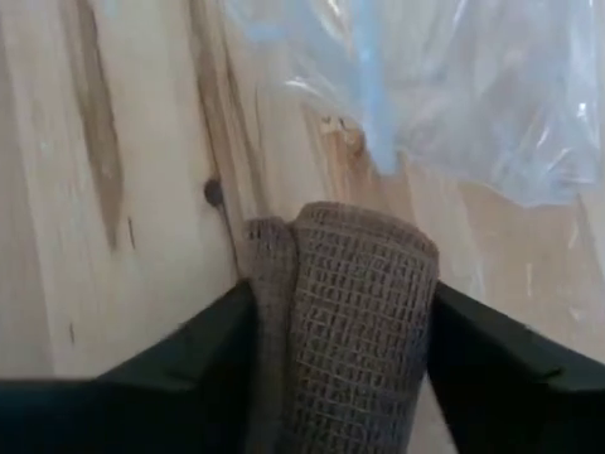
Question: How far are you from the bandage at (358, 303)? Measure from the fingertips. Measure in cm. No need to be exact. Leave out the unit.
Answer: 2

